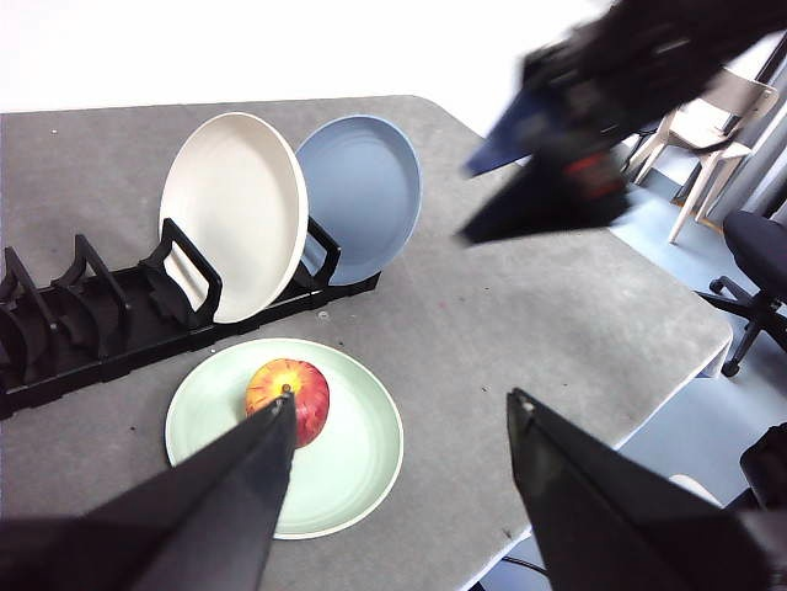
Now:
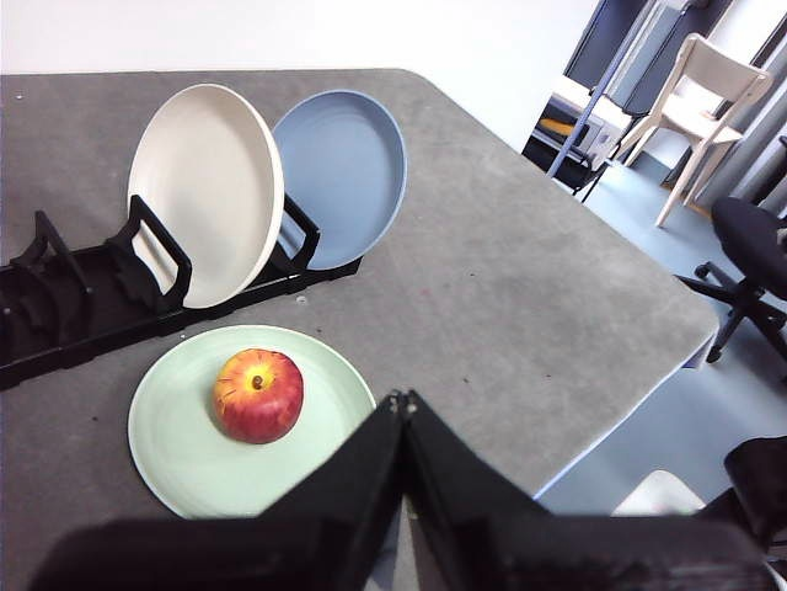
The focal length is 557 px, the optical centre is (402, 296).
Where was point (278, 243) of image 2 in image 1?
[301, 261]
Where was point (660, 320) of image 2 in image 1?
[674, 330]
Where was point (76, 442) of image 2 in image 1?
[117, 450]
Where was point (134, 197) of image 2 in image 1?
[166, 220]
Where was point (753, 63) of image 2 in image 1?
[758, 78]
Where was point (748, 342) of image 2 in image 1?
[766, 356]
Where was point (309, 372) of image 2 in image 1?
[333, 381]
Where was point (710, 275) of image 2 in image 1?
[725, 289]
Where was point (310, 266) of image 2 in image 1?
[331, 282]
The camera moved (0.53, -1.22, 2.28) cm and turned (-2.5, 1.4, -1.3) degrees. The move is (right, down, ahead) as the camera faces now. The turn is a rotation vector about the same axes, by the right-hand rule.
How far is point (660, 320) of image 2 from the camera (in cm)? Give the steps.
Same point in image 1: (674, 330)
Lens distortion: small
With the camera's turn undone = (674, 330) rotated by (2.5, -1.4, 1.3) degrees = (656, 311)
Disparity in y = 311 − 320 = -9 px, too small to triangulate
Depth by eye ≈ 79.2 cm
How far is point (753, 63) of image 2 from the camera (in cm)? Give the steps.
Same point in image 1: (758, 78)
Lens distortion: small
With the camera's turn undone = (758, 78) rotated by (2.5, -1.4, 1.3) degrees = (750, 61)
Disparity in x = 750 − 753 = -3 px, too small to triangulate
Depth by eye ≈ 230.6 cm
